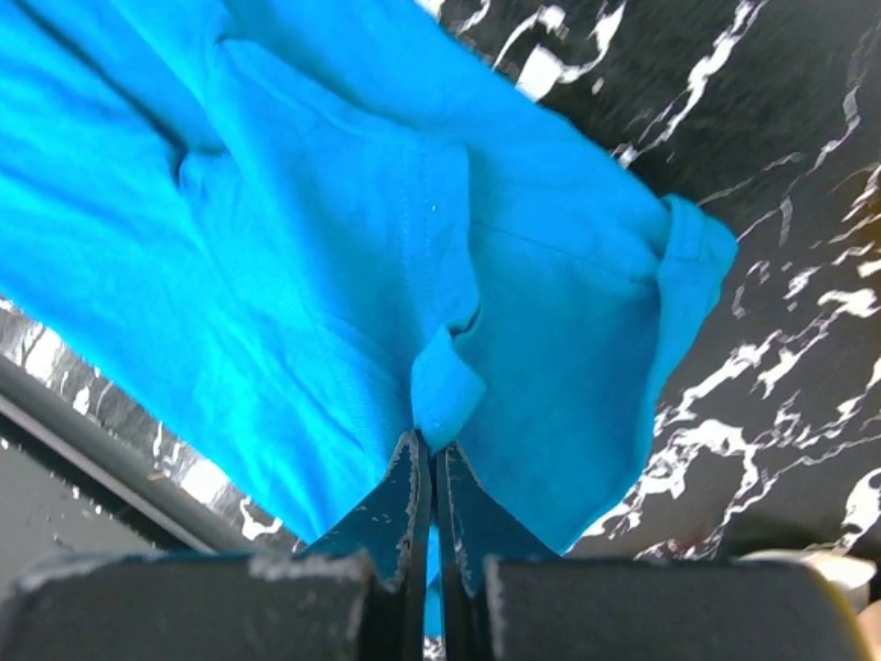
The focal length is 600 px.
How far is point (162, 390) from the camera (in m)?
0.277
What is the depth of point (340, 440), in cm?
28.0
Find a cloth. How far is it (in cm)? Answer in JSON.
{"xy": [302, 224], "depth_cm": 21.4}
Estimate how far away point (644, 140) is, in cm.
22.5
